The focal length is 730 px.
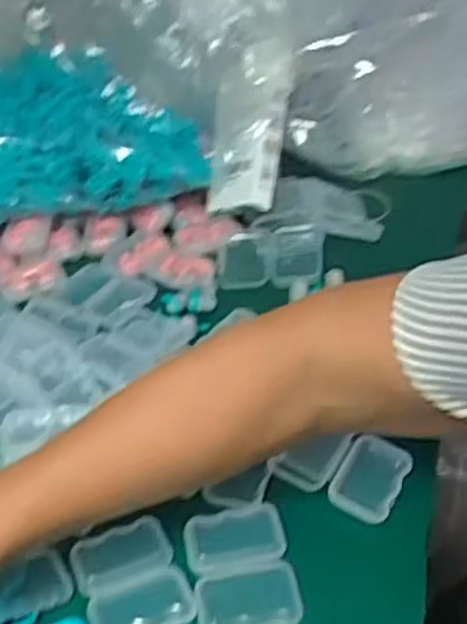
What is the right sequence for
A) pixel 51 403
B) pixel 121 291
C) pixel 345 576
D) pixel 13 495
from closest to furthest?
pixel 13 495
pixel 345 576
pixel 51 403
pixel 121 291

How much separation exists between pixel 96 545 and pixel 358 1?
54.5 centimetres

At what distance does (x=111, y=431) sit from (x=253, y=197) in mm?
338

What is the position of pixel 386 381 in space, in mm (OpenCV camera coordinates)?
(74, 34, 355)

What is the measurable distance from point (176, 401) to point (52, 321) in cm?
23.1

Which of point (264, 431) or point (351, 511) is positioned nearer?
point (264, 431)

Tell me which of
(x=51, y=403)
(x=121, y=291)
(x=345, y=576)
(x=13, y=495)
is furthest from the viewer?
(x=121, y=291)

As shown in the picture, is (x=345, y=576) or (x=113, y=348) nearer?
(x=345, y=576)

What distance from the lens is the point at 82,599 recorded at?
1.246 ft

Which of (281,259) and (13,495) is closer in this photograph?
(13,495)

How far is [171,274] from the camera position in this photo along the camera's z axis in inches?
24.10

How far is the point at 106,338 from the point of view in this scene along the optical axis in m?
0.54

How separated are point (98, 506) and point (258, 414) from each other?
9.0 centimetres

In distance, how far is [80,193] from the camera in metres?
0.64

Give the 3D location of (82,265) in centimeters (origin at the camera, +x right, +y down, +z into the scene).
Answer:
(-13.1, -3.9, 64.2)

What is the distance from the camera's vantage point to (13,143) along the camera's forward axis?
0.60 m

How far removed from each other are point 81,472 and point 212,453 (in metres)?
0.07

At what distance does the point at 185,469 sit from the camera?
0.36 meters

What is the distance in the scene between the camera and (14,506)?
33.0 cm

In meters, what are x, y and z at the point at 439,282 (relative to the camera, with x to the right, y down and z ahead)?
(0.088, -0.012, 0.323)

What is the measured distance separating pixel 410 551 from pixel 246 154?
1.200 feet

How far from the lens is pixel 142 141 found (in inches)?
25.24

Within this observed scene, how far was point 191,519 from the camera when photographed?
0.41m
